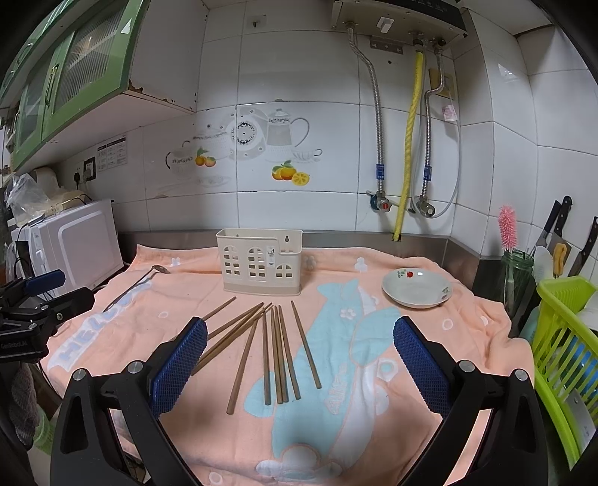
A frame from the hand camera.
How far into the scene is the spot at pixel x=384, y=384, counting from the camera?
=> About 28.9 centimeters
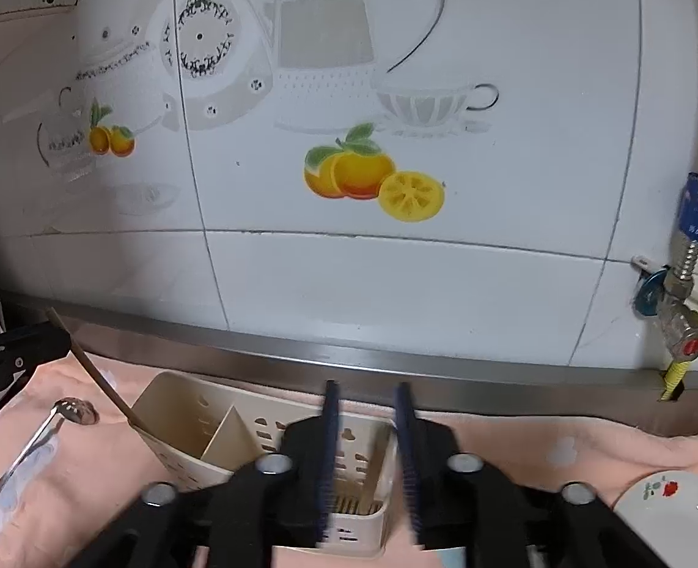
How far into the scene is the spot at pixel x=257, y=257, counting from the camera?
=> About 31.3 centimeters
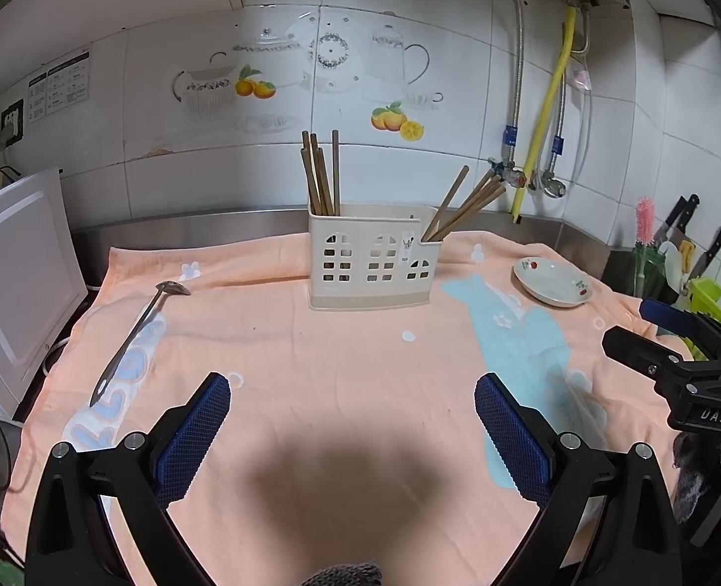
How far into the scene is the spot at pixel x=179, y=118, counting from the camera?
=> About 36.4 centimeters
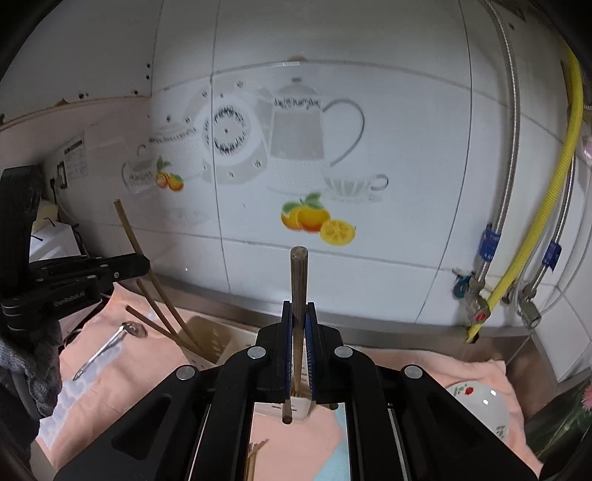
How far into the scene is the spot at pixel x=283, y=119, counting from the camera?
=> About 23.8 centimeters
